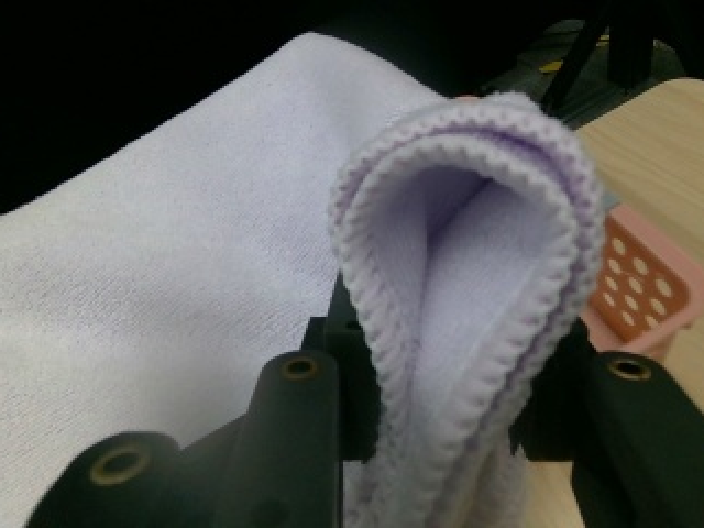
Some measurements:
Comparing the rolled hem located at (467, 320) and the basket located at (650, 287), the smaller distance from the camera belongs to the rolled hem.
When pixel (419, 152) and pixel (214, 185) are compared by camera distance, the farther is pixel (214, 185).
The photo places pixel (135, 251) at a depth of 0.175 m.
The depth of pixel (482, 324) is 0.073 m.
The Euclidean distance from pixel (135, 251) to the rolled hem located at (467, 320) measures 0.137 m.
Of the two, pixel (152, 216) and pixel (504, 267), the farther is pixel (152, 216).
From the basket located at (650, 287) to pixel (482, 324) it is 0.194 m.
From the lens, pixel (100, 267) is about 0.172 m away.
